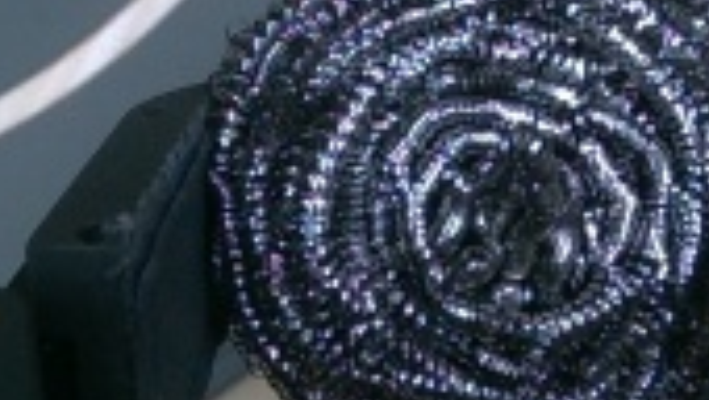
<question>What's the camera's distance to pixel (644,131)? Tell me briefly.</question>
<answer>0.082 m.</answer>
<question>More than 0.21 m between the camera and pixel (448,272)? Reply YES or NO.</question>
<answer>NO</answer>
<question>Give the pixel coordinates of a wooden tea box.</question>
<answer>I can't tell, because I don't see any wooden tea box.</answer>
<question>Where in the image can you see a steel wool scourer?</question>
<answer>(498,227)</answer>
